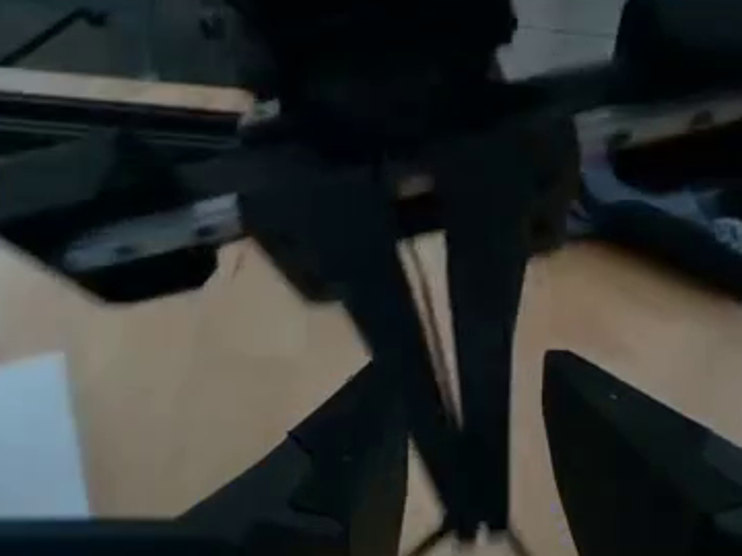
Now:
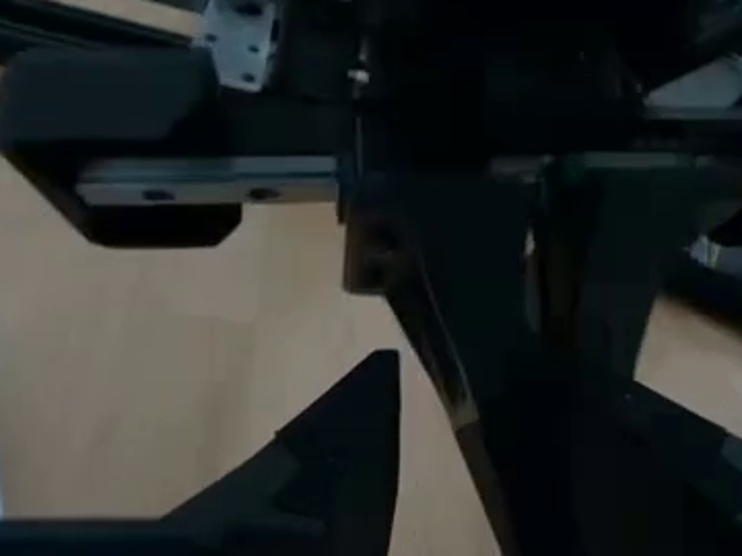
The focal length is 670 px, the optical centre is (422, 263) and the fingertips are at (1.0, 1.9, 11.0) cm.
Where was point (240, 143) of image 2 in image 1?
[187, 194]
